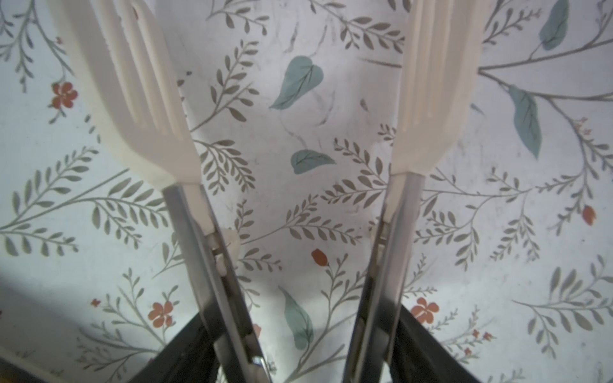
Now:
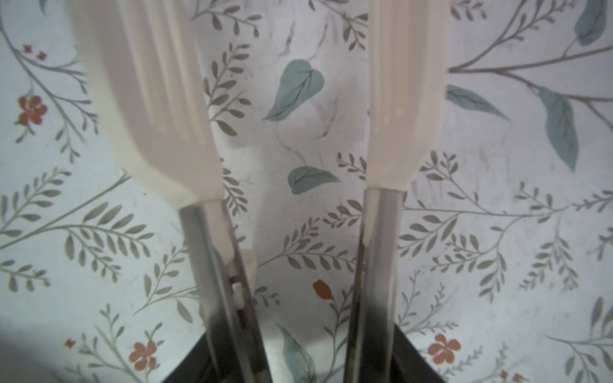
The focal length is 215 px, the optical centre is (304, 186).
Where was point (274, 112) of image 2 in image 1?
[279, 101]
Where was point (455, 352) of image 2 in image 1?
[434, 314]
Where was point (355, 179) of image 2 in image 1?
[349, 161]
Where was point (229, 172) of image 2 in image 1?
[239, 153]
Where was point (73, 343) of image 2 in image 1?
[98, 302]
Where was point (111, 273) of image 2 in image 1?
[133, 241]
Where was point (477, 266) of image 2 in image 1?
[454, 239]
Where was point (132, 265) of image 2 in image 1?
[151, 234]
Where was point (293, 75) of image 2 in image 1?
[297, 69]
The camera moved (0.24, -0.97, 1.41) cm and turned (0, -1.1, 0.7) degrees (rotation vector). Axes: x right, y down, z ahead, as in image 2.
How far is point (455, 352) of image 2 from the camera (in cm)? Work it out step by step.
Match in image 1: (434, 314)
Lens distortion: small, but non-square pixels can throw off triangulation
Estimated depth ≈ 10.1 cm
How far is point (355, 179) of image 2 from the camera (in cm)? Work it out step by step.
Match in image 1: (349, 161)
Lens distortion: small
Corrected for the turn = (349, 161) rotated by (0, 1.1, -0.7) degrees = (353, 160)
Shift in y = 160 − 179 = -19 px
Pixels from centre = 160 − 186 = -26 px
Depth = (focal length × move down − pixels from centre × move ahead) / shift = (215 × (-0.97) − (-26) × 1.41) / (-19) = (-208.55 − (-36.66)) / (-19) = -171.89 / (-19) = 9.0 cm
